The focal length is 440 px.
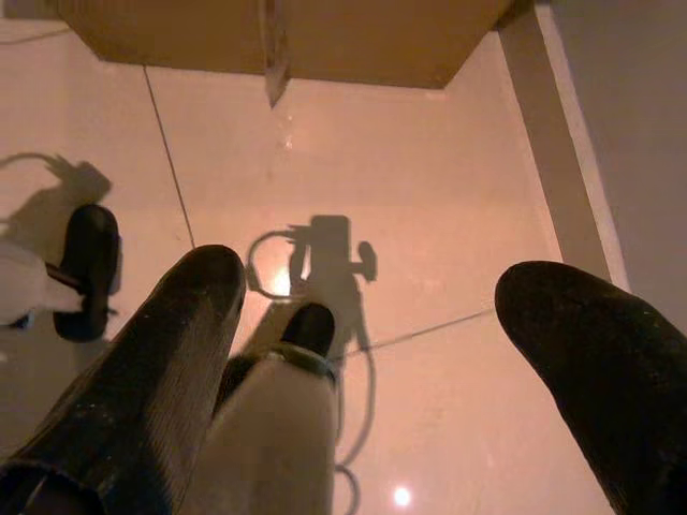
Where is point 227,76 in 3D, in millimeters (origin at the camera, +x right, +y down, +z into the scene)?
(-171, -260, 620)

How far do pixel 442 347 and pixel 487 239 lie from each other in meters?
0.18

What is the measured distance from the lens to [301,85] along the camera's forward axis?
0.63 metres

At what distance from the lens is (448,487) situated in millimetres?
633

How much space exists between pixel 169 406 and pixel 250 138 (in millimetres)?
606

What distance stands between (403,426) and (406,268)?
0.758 feet

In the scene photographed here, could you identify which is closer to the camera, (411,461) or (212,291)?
(212,291)

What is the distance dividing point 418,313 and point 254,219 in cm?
27.8

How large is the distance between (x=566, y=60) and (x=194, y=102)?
51.8 cm

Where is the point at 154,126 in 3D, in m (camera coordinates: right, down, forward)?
(-0.272, -0.185, 0.609)

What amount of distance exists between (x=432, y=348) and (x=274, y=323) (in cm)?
23.6

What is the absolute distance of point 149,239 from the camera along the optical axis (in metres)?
0.61

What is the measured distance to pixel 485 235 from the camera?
657mm

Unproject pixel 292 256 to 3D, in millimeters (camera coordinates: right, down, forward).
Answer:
(-76, 2, 628)

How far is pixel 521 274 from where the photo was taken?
0.09 m

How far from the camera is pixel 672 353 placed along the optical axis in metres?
0.06

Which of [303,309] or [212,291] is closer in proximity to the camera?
[212,291]

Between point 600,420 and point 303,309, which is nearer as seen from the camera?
point 600,420

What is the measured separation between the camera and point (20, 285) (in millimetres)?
398

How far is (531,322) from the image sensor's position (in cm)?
8.7

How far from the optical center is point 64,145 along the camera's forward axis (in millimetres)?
594
